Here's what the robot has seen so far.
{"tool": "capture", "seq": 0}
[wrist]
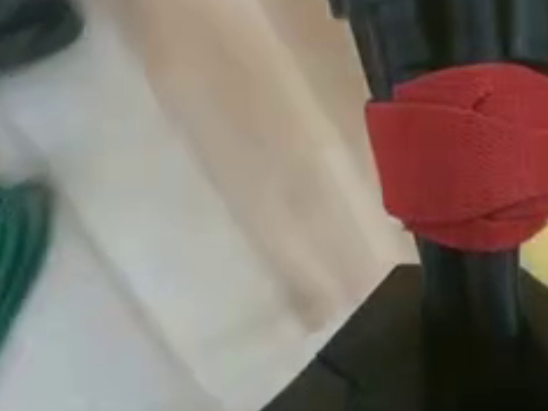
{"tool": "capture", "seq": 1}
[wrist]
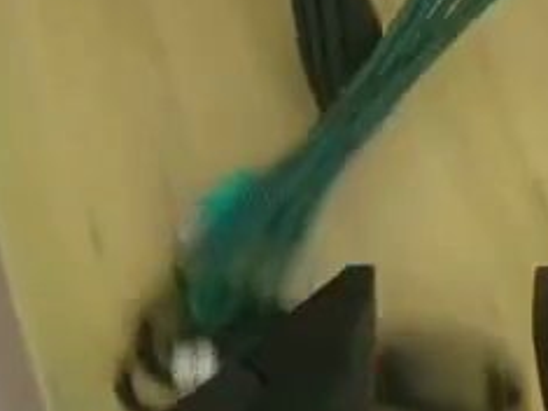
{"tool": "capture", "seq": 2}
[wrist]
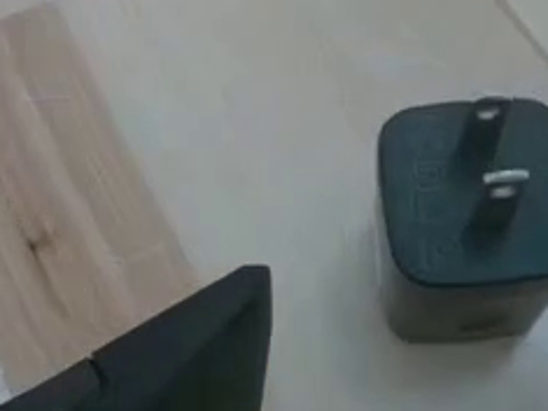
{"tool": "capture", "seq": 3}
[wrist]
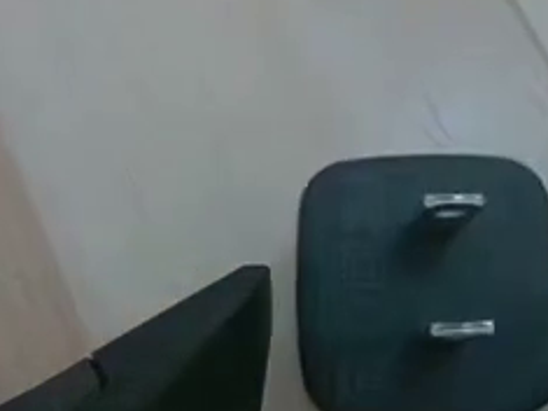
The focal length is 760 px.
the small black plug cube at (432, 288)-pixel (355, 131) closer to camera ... The small black plug cube at (432, 288).
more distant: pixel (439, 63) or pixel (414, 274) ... Pixel (439, 63).
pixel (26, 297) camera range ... 13.0 cm.
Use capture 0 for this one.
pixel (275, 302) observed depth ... 27.1 cm.
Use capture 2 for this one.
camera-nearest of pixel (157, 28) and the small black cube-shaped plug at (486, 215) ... The small black cube-shaped plug at (486, 215).
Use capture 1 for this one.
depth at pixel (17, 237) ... 25.6 cm.
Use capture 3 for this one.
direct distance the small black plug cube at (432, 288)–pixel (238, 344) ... 2.4 cm.
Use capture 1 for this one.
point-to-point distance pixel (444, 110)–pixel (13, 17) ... 15.4 cm.
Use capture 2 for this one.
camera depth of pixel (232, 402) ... 9.0 cm.
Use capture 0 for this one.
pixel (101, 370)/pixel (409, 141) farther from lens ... Pixel (101, 370).
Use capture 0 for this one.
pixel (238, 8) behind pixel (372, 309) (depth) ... 15.7 cm.
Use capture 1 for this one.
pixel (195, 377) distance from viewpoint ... 24.9 cm.
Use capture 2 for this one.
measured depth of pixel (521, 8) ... 17.6 cm.
